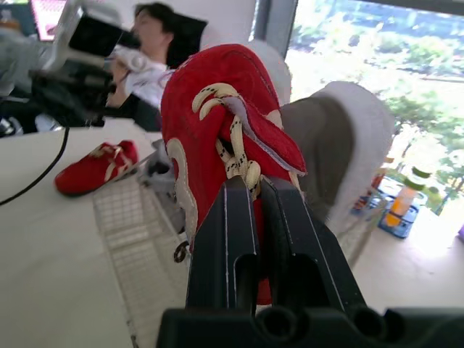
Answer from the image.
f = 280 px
A grasp on the red shoe at x=88, y=174 requires a jaw opening of about seven centimetres.
The real-world length of the red shoe at x=88, y=174 comes to approximately seventeen centimetres.
The z-distance from the camera to the red shoe at x=88, y=174 is fifty-three centimetres.
